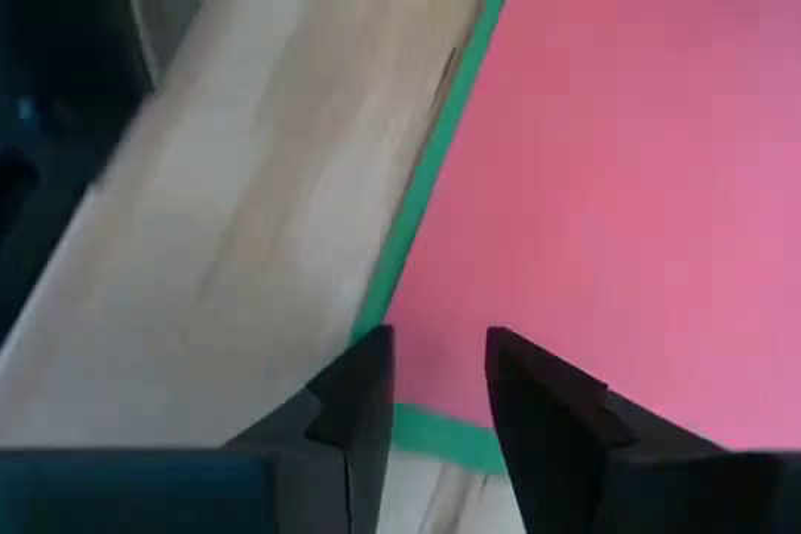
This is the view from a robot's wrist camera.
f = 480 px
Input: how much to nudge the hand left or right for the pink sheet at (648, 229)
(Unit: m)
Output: 0.062 meters to the right
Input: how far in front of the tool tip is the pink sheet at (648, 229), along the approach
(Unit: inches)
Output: approximately 1.6 inches
